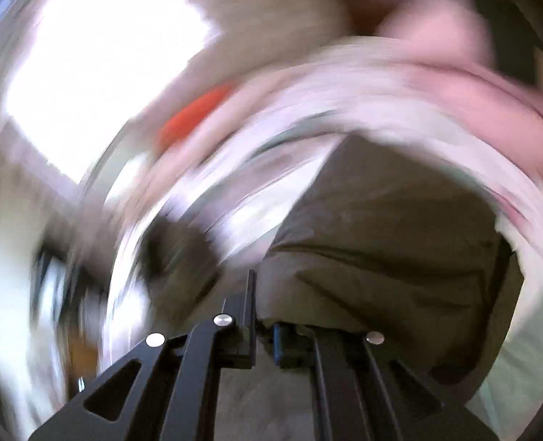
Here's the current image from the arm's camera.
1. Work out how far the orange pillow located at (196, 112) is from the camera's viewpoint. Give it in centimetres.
125.8 cm.
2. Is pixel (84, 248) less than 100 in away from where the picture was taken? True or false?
True.
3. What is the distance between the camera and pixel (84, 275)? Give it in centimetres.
149.9 cm.
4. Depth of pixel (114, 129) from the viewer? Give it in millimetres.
1279 mm.
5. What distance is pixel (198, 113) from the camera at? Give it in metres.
1.256 m.
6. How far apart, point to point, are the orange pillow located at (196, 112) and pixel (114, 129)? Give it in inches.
27.7 in.
